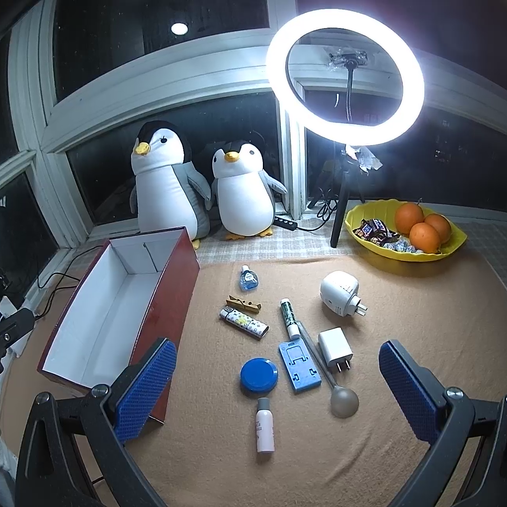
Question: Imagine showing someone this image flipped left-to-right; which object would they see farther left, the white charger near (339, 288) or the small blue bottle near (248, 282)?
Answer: the white charger

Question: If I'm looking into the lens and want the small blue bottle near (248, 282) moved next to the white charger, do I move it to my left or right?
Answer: left

